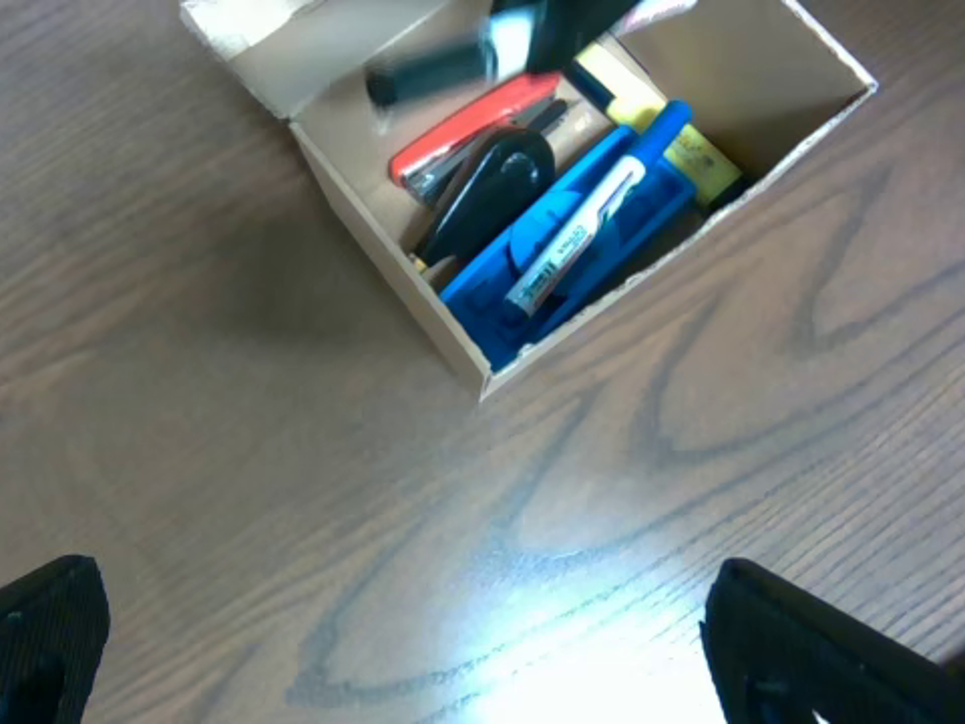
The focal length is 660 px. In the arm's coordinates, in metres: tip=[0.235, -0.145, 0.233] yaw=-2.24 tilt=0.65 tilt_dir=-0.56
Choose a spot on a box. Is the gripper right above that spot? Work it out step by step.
Box: at (740, 57)
Where the gripper would land: (434, 519)
Error right in the image ≈ 0.140 m
Error up in the image ≈ 0.209 m
Image right, in the arm's axes = (cos(yaw), sin(yaw)) = (cos(-2.24), sin(-2.24)) = (-0.620, -0.784)
Image up, in the arm's axes = (-sin(yaw), cos(yaw)) = (0.784, -0.620)
Move = error right × image right + error up × image up = 0.140 × (-0.620, -0.784) + 0.209 × (0.784, -0.620) = (0.077, -0.239) m
New position = tip + move = (0.235, -0.145) + (0.077, -0.239) = (0.312, -0.384) m
Distance to move = √(0.077² + (-0.239)²) = 0.251 m
Lined up (within 0.02 m)? 0.251 ≥ 0.02, so no
